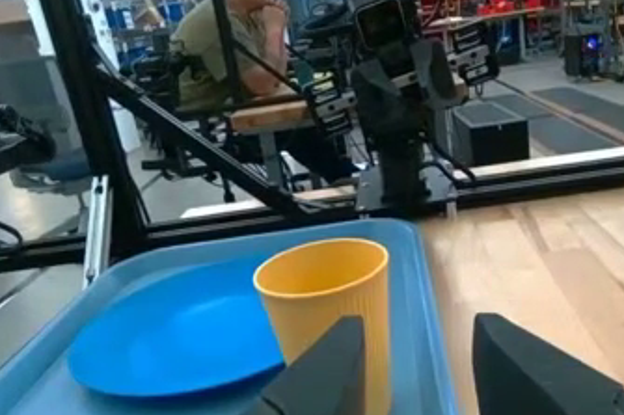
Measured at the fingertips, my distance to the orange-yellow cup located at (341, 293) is 22.3 cm.
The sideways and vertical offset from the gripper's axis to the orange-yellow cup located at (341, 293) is 2.7 cm to the left and 8.5 cm down.
